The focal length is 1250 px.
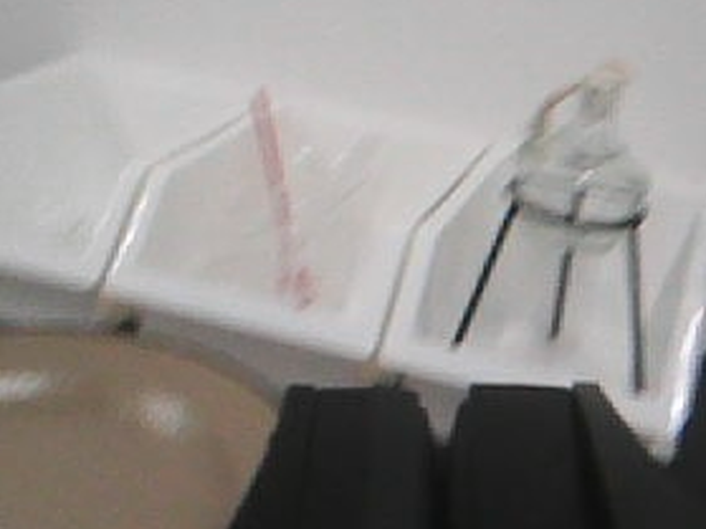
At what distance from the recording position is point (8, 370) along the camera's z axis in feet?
1.952

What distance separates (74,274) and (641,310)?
324mm

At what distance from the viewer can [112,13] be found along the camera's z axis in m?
0.903

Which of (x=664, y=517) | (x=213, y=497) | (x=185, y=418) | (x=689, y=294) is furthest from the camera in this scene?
(x=689, y=294)

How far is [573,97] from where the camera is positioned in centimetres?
68.3

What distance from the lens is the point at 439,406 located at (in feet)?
2.138

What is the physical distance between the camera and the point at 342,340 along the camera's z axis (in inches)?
25.97

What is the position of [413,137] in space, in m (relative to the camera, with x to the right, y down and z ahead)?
(0.042, -0.086, 0.851)

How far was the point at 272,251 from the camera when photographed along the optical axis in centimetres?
80.2

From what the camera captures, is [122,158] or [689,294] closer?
[689,294]

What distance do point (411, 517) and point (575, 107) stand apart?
613 mm

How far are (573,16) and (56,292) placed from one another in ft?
1.185

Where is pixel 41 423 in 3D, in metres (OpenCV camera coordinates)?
(-0.138, 0.071, 0.583)

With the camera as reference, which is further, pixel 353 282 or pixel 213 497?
pixel 353 282

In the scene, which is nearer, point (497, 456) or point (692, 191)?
point (497, 456)

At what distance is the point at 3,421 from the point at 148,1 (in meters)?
0.402

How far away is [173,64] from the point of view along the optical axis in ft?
2.961

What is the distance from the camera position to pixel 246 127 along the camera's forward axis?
2.658ft

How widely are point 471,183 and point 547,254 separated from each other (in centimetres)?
7.1

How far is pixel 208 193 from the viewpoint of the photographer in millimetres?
757

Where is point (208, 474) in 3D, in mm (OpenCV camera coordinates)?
(-60, 89, 547)

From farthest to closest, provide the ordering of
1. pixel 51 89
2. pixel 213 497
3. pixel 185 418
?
pixel 51 89 > pixel 185 418 > pixel 213 497
